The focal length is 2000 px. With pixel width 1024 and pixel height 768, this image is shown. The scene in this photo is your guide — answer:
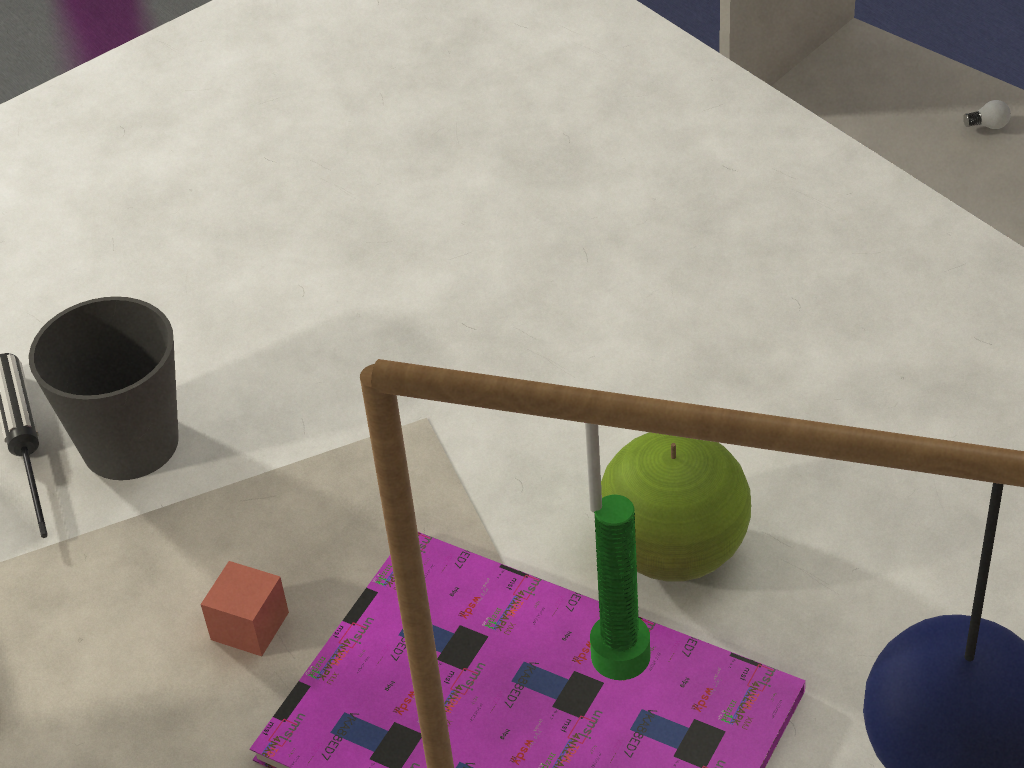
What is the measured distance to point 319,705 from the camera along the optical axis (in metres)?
1.046

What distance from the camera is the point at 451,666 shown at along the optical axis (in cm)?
105.7

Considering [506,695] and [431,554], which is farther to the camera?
[431,554]

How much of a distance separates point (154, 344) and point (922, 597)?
1.523 feet

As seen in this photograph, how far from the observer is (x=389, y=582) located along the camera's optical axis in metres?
1.099

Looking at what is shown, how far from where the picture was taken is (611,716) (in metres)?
1.029

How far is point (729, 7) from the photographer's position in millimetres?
1912

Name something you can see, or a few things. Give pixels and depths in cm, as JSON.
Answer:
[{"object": "block", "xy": [245, 608], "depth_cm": 106.7}, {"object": "cup", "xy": [108, 363], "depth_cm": 119.5}]

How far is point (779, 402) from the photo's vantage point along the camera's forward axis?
119.0cm

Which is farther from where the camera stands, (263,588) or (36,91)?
(36,91)

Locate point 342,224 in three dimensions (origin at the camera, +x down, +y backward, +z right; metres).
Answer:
(-0.106, -1.328, -0.113)

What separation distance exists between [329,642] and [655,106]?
0.501 metres

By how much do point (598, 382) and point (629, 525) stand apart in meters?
0.638

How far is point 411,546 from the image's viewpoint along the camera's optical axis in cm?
60.8

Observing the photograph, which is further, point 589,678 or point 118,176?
point 118,176

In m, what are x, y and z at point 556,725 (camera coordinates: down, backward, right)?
(0.175, -1.027, 0.023)

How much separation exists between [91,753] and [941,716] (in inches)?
23.26

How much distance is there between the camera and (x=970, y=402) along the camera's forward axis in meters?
1.180
